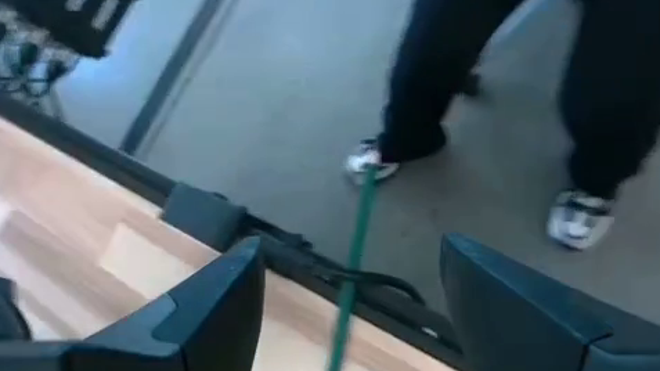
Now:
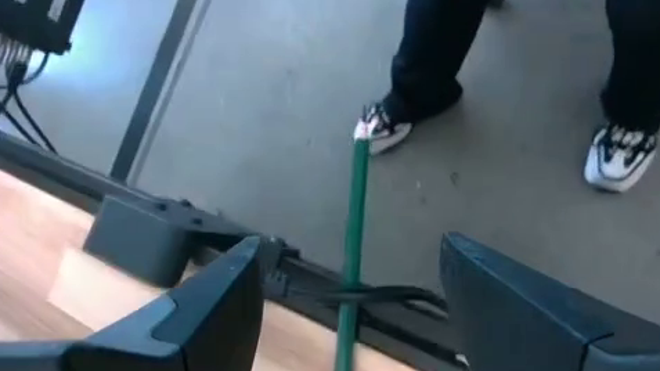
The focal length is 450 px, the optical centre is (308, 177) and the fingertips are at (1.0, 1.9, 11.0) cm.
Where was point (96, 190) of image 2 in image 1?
[152, 180]
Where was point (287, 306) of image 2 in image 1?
[297, 281]
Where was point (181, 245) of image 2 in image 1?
[236, 223]
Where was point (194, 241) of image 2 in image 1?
[245, 222]
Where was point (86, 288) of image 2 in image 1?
[134, 258]
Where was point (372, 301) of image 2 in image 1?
[366, 283]
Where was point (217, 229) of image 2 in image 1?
[256, 216]
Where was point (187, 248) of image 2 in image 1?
[239, 226]
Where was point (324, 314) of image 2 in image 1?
[327, 291]
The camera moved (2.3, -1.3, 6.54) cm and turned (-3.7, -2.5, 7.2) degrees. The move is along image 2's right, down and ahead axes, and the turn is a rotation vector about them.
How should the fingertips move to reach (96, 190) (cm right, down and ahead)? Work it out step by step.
Same point in image 1: (152, 180)
Lens distortion: small
Corrected for the turn = (152, 180) rotated by (3.7, 2.5, -7.2) degrees = (173, 169)
Parallax in x = 173 - 96 = 77 px
Pixels from centre = 173 - 308 = -135 px
Depth = (focal length * move right - pixels from centre * move ahead) / parallax = (450 * 2.3 - (-135) * 6.54) / 77 = (1035 - (-882.9)) / 77 = 1917.9 / 77 = 24.9 cm
Right of the camera ~ -11.9 cm
Down from the camera ~ 0.7 cm
From the fingertips = (right, down, depth) - fingertips = (-11.9, 0.7, 24.9) - (1.0, 1.9, 11.0) = (-12.9, -1.2, 13.9) cm
Would the fingertips close on that exact spot? no
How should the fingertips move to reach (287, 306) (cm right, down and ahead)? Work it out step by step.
Same point in image 1: (297, 281)
Lens distortion: small
Corrected for the turn = (297, 281) rotated by (3.7, 2.5, -7.2) degrees = (328, 250)
Parallax in y = 250 - 306 = -56 px
Pixels from centre = 250 - 177 = 73 px
Depth = (focal length * move down - pixels from centre * move ahead) / parallax = (450 * (-1.3) - 73 * 6.54) / (-56) = (-585 - 477.42) / (-56) = -1062.42 / (-56) = 19.0 cm
Right of the camera = (x - centre x) * depth / focal length = (287 - 308) * 19.0 / 450 = -0.9 cm
Down from the camera = (y - centre y) * depth / focal length = (306 - 177) * 19.0 / 450 = 5.4 cm
From the fingertips = (right, down, depth) - fingertips = (-0.9, 5.4, 19.0) - (1.0, 1.9, 11.0) = (-1.9, 3.5, 8.0) cm
Would the fingertips close on that exact spot? no
